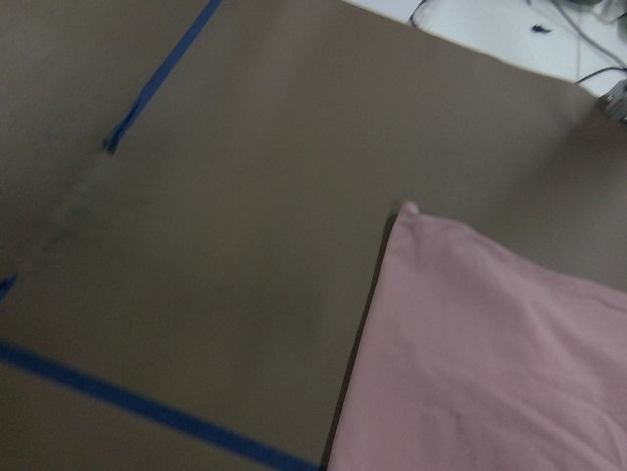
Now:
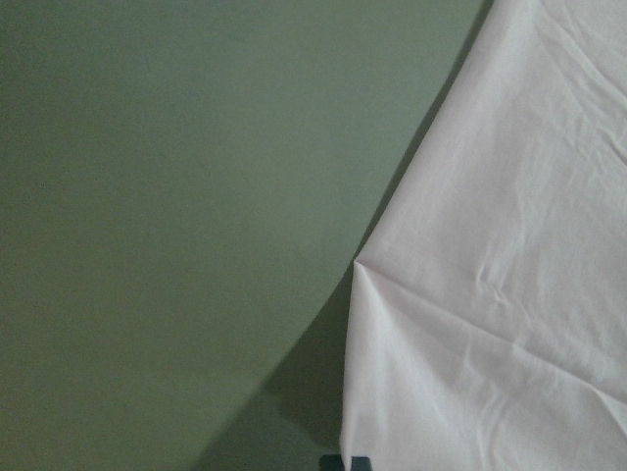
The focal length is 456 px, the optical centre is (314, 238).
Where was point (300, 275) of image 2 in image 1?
out of view
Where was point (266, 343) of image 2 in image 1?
out of view
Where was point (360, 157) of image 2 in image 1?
out of view
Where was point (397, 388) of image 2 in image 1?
out of view
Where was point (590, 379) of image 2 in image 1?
out of view
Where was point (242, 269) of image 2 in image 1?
out of view
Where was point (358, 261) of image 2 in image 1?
out of view
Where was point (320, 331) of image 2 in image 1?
out of view
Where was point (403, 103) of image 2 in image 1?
out of view
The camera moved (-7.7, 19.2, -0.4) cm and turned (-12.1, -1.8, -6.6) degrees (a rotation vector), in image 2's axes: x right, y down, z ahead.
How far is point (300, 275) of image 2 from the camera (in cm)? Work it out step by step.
In image 1: out of view, so can't triangulate
Estimated depth ≈ 21.1 cm
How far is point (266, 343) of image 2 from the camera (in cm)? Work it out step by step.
In image 1: out of view, so can't triangulate
Estimated depth ≈ 20.5 cm
